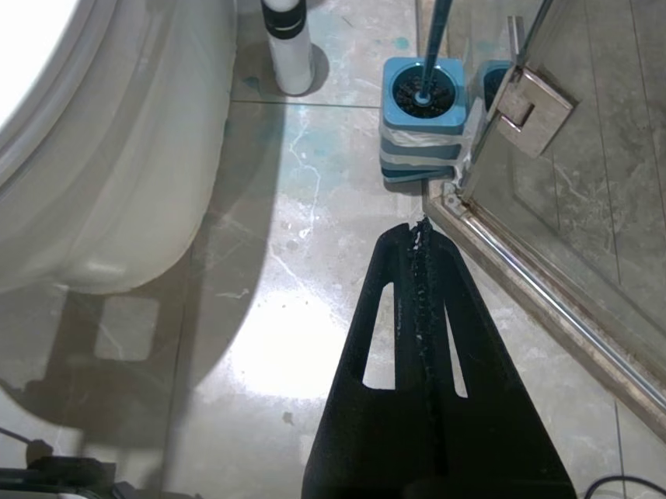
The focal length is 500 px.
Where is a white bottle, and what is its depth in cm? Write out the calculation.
Position in the image: (284, 40)
Endpoints: (269, 42), (309, 38)
Size in pixels = √((309 - 269)² + (42 - 38)²) = 40 px
True size ≈ 5.4 cm
Depth = focal length · true size / size in pixels = 500 · 5.4 / 40 = 67.5 cm
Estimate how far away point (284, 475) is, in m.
0.62
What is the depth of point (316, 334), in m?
0.67
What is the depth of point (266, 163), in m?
0.74
